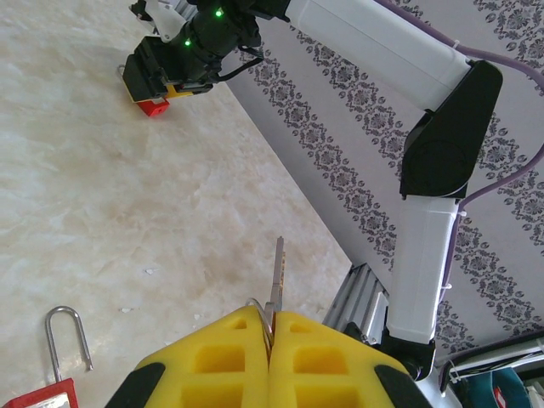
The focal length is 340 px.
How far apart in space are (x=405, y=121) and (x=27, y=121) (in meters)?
0.617

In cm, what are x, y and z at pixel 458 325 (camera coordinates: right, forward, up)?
(41.2, 71.0, -25.5)

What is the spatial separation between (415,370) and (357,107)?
19.50 inches

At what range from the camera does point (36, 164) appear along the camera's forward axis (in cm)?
33.1

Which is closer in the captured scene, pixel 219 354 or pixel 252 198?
pixel 219 354

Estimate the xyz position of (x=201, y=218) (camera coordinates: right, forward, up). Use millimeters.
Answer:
(-89, 463, -15)

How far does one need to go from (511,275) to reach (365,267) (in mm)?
277

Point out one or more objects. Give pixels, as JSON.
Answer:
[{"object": "silver key", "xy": [275, 276]}]

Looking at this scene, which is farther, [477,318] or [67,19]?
[477,318]

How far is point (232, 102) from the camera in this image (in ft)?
2.358

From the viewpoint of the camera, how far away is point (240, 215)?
53.1 cm

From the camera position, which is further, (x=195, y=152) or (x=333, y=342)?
(x=195, y=152)

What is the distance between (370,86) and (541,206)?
379mm

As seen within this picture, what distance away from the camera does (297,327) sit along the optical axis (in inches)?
3.20

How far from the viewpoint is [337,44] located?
0.336 metres

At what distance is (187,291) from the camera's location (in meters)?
0.384

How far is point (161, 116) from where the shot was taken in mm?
516

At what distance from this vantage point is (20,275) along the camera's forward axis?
27.2cm
